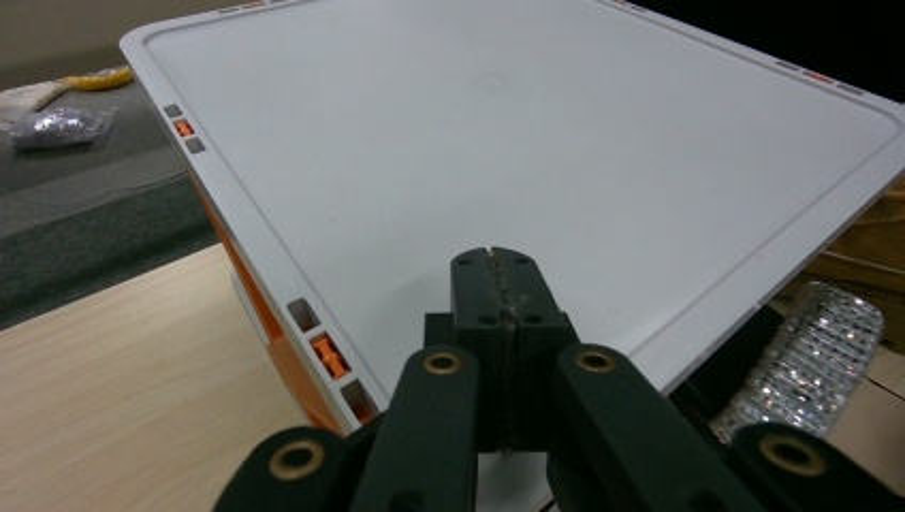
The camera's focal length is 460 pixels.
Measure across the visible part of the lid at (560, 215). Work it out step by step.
True size ≈ 19.0 cm
Opposite edges: (218, 215), (854, 215)
Apparent size = 854 - 218 = 636 px
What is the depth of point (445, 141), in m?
0.162
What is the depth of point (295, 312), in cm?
11.0
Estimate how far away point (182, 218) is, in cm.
125.5
